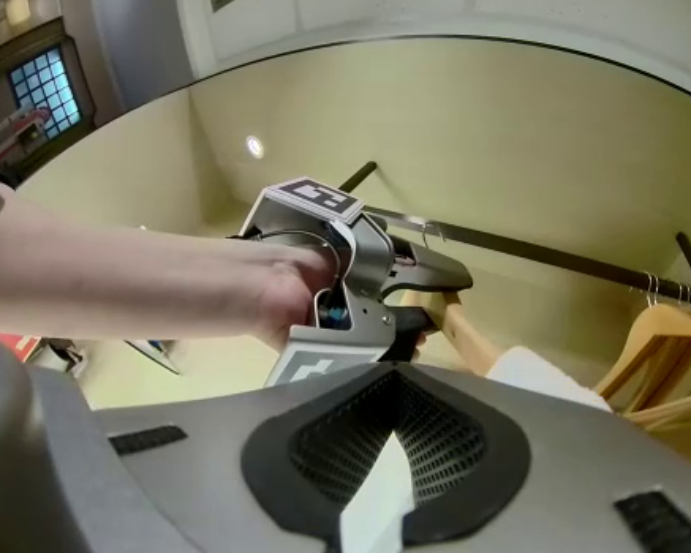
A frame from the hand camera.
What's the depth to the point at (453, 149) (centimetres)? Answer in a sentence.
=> Measured from the camera, the point at (453, 149) is 42.5 cm away.
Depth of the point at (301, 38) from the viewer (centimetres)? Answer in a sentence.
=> From the lens, the point at (301, 38) is about 52.8 cm away.
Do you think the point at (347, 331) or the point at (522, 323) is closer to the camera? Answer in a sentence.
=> Depth-wise, of the point at (347, 331) and the point at (522, 323), the nearer is the point at (347, 331).
